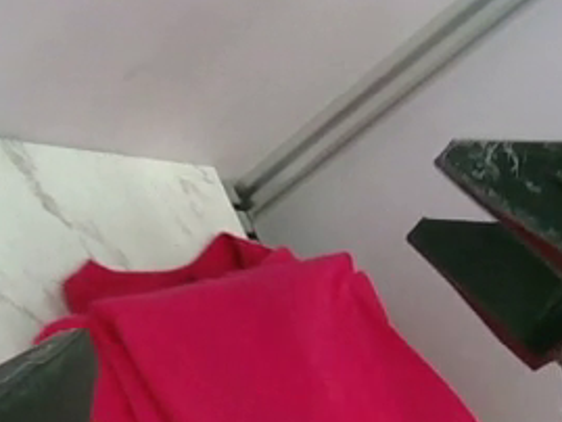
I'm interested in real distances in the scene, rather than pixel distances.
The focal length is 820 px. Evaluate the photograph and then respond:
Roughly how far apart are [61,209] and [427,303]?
0.290 metres

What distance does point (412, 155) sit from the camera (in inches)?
26.12

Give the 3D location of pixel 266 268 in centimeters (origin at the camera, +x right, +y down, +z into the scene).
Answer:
(-0.9, 3.7, 52.7)

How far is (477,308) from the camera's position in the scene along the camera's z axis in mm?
348

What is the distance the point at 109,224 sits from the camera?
0.558 metres

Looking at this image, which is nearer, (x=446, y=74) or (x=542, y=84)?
(x=542, y=84)

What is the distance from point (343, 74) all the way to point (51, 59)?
0.244 metres

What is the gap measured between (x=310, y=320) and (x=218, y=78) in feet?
0.612

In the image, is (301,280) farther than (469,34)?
No

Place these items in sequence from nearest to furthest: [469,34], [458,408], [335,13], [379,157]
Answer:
[458,408]
[335,13]
[469,34]
[379,157]

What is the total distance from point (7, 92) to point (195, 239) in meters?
0.180

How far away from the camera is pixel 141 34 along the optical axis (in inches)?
19.68

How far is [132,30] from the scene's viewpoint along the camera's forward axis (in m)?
0.495

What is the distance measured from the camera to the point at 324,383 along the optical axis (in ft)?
1.547

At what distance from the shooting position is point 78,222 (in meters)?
0.537

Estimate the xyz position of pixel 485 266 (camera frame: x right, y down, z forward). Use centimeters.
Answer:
(8.9, 2.4, 34.9)

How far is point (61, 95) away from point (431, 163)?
29.0cm

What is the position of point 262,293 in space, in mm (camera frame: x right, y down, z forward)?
(-11, 50, 494)

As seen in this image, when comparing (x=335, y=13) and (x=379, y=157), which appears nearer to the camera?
(x=335, y=13)

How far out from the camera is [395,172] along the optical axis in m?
0.673

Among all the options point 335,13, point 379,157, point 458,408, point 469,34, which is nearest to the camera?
point 458,408

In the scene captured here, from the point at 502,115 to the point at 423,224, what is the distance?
295 mm

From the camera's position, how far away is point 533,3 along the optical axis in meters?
0.607
